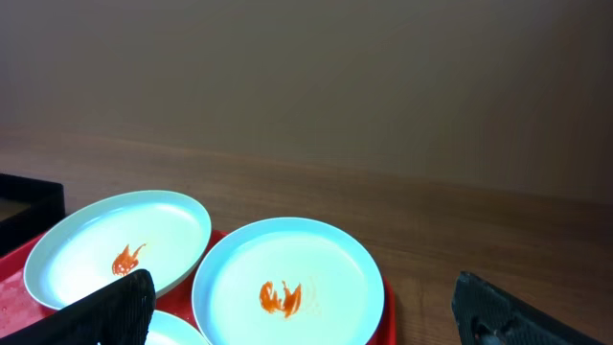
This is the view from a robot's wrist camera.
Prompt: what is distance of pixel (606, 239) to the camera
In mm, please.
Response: 484 mm

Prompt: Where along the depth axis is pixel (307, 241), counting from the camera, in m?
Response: 0.385 m

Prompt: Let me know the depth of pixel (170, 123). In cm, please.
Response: 64.6 cm

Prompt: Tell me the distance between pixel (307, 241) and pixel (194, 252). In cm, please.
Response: 13.4 cm

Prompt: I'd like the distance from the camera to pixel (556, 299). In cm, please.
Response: 35.8 cm

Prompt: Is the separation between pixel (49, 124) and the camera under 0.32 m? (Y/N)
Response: N

